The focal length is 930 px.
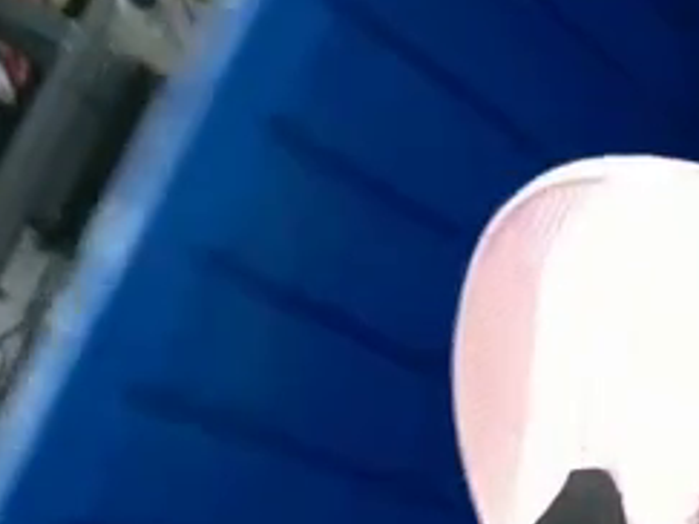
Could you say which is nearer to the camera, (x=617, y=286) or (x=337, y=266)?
(x=617, y=286)

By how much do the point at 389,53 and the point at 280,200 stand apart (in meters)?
0.04

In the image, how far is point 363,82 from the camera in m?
0.22

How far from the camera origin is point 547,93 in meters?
0.24

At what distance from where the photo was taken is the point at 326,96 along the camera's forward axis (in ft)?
0.71

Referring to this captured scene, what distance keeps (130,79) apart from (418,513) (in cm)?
249.7

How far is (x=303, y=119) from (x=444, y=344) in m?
0.07

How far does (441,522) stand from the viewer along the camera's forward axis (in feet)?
0.79

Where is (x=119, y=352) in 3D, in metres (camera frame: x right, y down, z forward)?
(-0.046, 0.019, 0.204)

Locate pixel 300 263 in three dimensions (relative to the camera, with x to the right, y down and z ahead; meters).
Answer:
(-0.010, 0.001, 0.217)

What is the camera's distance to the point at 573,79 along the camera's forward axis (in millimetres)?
243

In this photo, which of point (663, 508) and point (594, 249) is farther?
point (594, 249)

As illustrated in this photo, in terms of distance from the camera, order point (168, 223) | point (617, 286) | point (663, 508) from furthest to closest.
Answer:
1. point (168, 223)
2. point (617, 286)
3. point (663, 508)

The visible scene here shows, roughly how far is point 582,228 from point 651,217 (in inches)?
0.88

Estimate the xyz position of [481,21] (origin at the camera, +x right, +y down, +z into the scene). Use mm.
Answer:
(33, -58, 230)

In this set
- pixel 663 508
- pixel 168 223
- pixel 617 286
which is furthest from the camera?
pixel 168 223

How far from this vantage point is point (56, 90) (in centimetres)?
266.8

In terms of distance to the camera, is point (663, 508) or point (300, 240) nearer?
point (663, 508)

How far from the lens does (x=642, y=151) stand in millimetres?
255

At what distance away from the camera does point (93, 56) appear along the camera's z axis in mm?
2700

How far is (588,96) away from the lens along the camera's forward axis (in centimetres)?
24.5

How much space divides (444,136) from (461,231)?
0.02 meters

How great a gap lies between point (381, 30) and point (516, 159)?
1.86 inches
